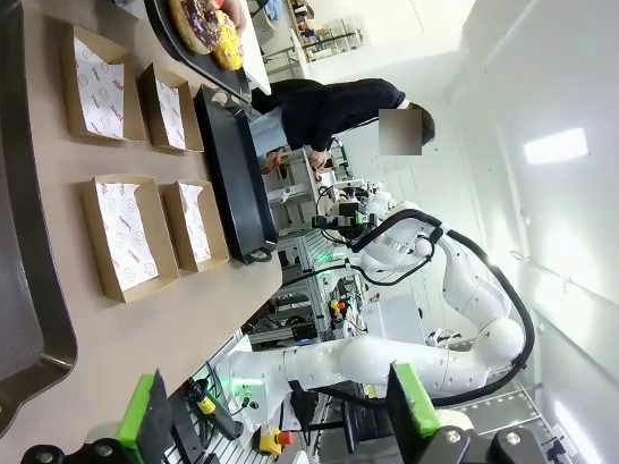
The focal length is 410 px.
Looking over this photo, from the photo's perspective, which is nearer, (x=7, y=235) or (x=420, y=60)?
(x=7, y=235)

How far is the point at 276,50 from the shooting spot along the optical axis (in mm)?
4530

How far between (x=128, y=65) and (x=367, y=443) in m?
4.181

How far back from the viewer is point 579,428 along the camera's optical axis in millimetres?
2641

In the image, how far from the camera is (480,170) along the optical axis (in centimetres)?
444.9

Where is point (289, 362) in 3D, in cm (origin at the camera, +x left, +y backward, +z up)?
(4.7, -97.2, -31.9)

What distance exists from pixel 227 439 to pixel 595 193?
8.546 feet

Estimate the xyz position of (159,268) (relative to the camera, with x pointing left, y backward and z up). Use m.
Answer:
(0.204, -0.531, -0.049)

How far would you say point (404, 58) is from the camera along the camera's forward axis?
4346 mm

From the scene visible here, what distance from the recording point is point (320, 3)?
15.039 ft

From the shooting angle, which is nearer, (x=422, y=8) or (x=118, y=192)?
(x=118, y=192)

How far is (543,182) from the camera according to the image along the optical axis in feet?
9.821

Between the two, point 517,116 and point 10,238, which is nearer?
point 10,238

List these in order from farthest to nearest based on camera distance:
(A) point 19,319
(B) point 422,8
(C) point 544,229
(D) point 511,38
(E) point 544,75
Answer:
(B) point 422,8 → (C) point 544,229 → (D) point 511,38 → (E) point 544,75 → (A) point 19,319

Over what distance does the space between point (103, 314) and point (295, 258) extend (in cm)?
221.2

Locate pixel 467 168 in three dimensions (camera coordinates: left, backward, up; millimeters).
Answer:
(-1905, -4664, 766)

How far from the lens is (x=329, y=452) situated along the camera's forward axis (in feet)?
12.726

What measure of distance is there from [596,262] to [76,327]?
9.787ft

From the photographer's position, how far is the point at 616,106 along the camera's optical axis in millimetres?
1795

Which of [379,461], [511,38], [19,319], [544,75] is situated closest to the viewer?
[19,319]

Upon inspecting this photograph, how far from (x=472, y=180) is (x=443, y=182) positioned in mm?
357

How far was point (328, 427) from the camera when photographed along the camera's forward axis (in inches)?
124.92

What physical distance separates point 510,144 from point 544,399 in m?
2.536
